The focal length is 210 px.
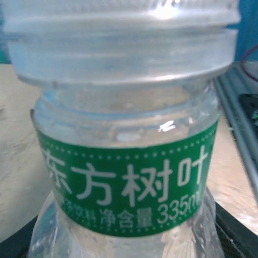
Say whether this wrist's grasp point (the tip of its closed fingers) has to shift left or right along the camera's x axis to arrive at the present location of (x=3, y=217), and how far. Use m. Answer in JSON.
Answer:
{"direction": "left", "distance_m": 0.143}

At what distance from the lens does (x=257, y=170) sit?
284 mm

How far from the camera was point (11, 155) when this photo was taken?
314 millimetres

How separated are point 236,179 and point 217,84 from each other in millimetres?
285

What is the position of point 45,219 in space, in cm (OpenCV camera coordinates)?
(-2.8, 3.0, 6.9)

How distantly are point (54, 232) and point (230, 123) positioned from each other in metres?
0.36

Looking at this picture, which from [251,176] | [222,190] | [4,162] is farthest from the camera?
[4,162]

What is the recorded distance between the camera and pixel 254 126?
13.34 inches

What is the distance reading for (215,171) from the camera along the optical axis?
0.28m

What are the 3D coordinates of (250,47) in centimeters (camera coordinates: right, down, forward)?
(32.7, -22.0, 55.3)

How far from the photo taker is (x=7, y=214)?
23.7 cm

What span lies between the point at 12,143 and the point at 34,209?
13.9 cm

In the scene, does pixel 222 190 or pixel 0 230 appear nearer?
pixel 0 230

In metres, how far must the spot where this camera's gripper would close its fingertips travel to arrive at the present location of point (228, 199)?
0.19

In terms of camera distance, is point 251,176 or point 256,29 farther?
point 256,29

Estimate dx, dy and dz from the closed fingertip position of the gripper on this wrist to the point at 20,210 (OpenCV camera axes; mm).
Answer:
(-126, 61, 145)

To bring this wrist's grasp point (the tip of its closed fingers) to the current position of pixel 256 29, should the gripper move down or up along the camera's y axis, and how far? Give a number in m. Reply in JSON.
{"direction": "up", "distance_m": 0.287}

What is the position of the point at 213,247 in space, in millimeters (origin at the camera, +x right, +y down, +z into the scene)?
(32, 44, 77)

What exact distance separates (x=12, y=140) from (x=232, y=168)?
1.105ft

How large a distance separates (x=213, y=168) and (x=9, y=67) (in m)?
0.60

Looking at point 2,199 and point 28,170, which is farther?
point 28,170

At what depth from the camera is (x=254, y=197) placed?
24.4 centimetres

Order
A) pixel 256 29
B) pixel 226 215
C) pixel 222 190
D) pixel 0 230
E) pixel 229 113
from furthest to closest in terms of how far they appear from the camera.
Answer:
1. pixel 256 29
2. pixel 229 113
3. pixel 222 190
4. pixel 0 230
5. pixel 226 215

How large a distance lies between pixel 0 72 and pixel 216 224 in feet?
2.17

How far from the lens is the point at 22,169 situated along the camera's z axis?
0.29 meters

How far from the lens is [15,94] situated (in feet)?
1.54

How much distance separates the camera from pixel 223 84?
0.48 m
